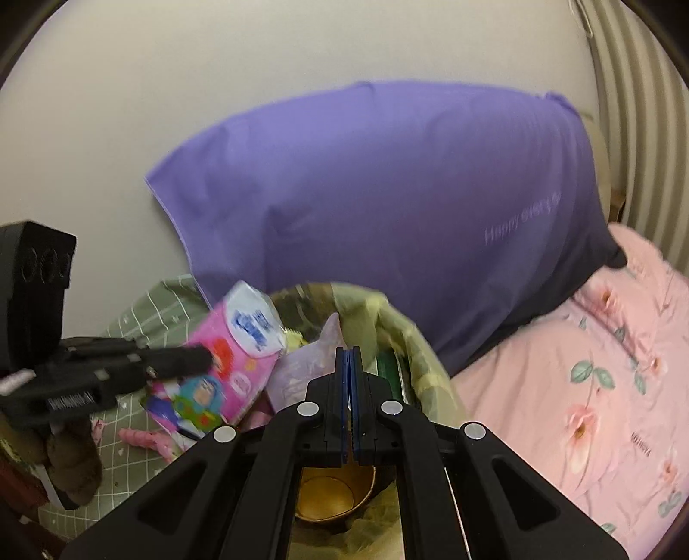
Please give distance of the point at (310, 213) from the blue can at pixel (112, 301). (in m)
I can't tell, because I don't see any blue can.
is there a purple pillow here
Yes.
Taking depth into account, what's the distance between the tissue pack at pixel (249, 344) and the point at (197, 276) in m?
Approximately 0.221 meters.
